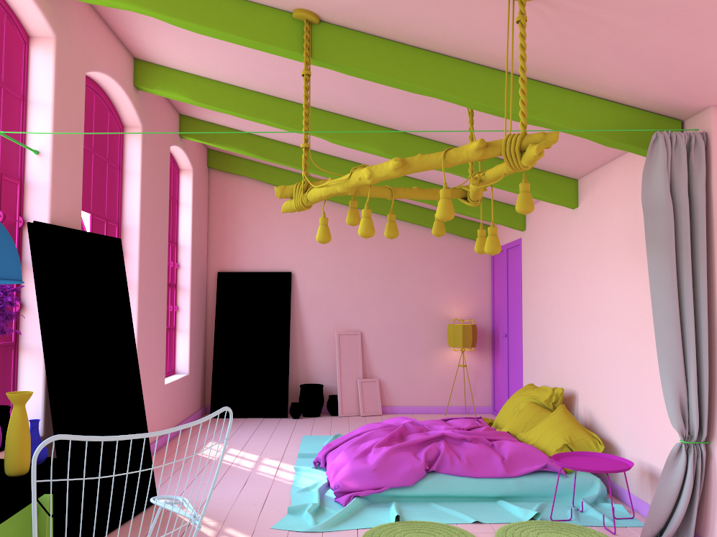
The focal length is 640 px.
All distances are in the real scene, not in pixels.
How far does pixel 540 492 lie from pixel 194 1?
4.68 meters

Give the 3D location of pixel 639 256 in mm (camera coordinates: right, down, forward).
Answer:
(2255, -98, 5130)

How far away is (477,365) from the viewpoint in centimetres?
1001

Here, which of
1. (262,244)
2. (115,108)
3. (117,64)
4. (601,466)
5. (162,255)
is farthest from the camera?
(262,244)

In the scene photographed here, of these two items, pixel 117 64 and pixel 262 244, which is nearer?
pixel 117 64

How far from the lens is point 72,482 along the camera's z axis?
165 inches

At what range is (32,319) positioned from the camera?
14.9 ft

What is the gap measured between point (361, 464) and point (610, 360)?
2380 millimetres

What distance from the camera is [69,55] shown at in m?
4.90

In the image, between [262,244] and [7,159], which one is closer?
[7,159]

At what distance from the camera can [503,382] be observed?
9.41 metres

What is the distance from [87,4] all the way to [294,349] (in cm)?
595

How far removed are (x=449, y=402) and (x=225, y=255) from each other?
13.8 ft

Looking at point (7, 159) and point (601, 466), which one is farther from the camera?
point (601, 466)

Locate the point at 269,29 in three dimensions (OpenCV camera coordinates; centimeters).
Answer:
(-62, -166, 444)

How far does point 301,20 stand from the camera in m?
4.44

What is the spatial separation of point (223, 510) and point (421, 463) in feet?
5.45

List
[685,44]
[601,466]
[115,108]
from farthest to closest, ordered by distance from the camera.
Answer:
[115,108], [601,466], [685,44]

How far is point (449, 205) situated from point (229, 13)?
7.34ft

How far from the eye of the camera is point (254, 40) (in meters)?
4.43

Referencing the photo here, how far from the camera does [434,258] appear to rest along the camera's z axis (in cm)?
1010

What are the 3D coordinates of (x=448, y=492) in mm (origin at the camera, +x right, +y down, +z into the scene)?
(751, 1875, 5313)

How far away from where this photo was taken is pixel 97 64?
5.46 metres
